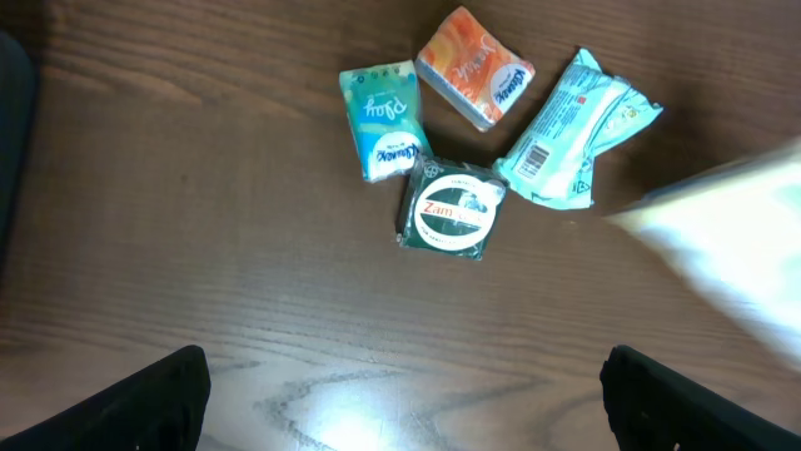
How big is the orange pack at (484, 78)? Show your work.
Actual size ≈ 7.4 cm
Edges: (433, 35), (513, 103)
Apparent size = √((513 - 433)² + (103 - 35)²) = 105 px
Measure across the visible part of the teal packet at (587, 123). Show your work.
Actual size ≈ 10.7 cm
Edges: (531, 199), (621, 79)
Apparent size = √((621 - 531)² + (199 - 79)²) = 150 px
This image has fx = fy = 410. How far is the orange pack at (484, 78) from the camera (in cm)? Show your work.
Distance from the camera = focal length × actual size / apparent size = 410 × 7.4 / 105 = 28.9 cm
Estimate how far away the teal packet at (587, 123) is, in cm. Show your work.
Distance from the camera = focal length × actual size / apparent size = 410 × 10.7 / 150 = 29.2 cm
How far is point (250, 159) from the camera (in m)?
0.29
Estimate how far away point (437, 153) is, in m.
0.31
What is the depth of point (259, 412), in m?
0.30
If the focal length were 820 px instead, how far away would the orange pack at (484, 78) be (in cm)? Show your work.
Distance from the camera = focal length × actual size / apparent size = 820 × 7.4 / 105 = 57.8 cm
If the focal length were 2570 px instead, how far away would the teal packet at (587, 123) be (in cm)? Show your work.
Distance from the camera = focal length × actual size / apparent size = 2570 × 10.7 / 150 = 183.3 cm
